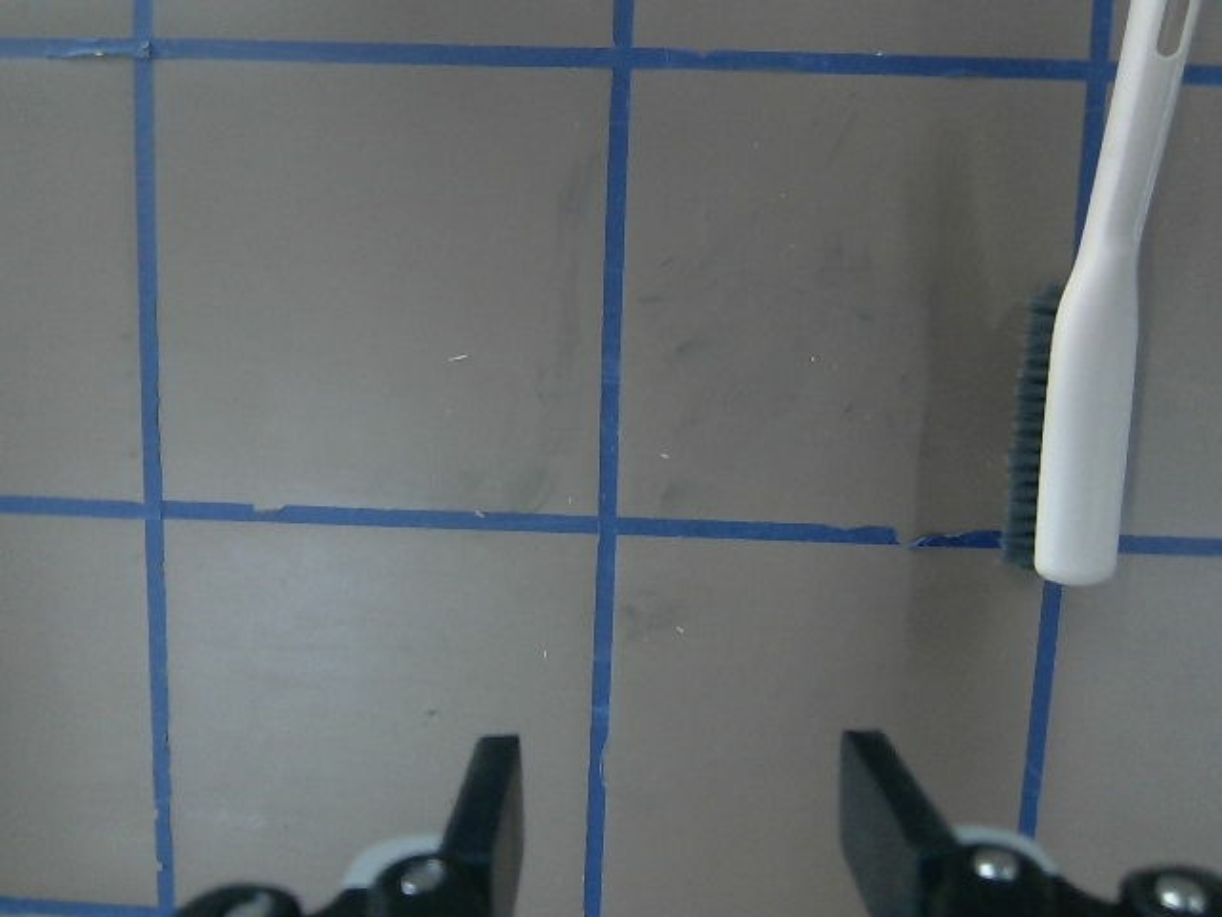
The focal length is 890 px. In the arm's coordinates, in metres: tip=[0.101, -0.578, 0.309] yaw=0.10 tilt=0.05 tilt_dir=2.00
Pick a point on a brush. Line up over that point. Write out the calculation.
Brush: pixel (1079, 363)
Going straight down, the gripper lands at: (652, 534)
Error right in the image ~ 0.193 m
Error up in the image ~ 0.083 m
Image right, in the arm's axes = (cos(yaw), sin(yaw)) = (cos(0.10), sin(0.10)) = (0.995, 0.100)
Image up, in the arm's axes = (-sin(yaw), cos(yaw)) = (-0.100, 0.995)
Move = error right * image right + error up * image up = 0.193 * (0.995, 0.100) + 0.083 * (-0.100, 0.995) = (0.184, 0.102) m
Goal = tip + move = (0.101, -0.578) + (0.184, 0.102) = (0.285, -0.476) m
Length of the move = sqrt(0.184**2 + 0.102**2) = 0.210 m
Lined up already (within 0.02 m)? 0.210 >= 0.02, so no
